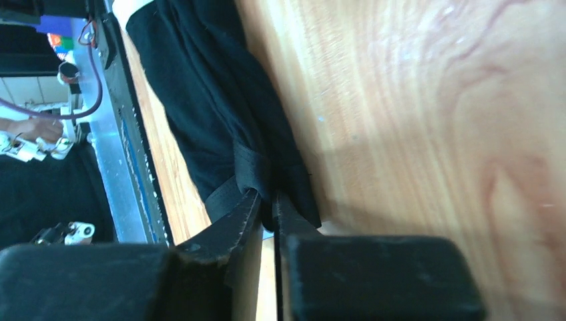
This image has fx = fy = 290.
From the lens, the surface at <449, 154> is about 8.8 centimeters away.
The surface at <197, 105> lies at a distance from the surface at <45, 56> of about 438.5 centimeters.
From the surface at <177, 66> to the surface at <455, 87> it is 15.5 centimeters.
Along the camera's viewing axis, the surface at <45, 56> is 337.5 centimeters out.
